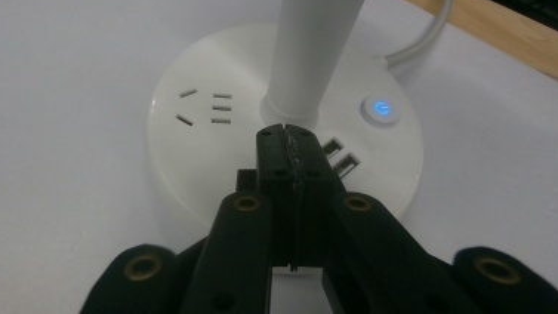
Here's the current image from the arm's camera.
How wide is the round button where the fingers would close on it in inches?
approx. 0.6in
Looking at this photo, what's the depth of the round button in inches?
approx. 5.4in
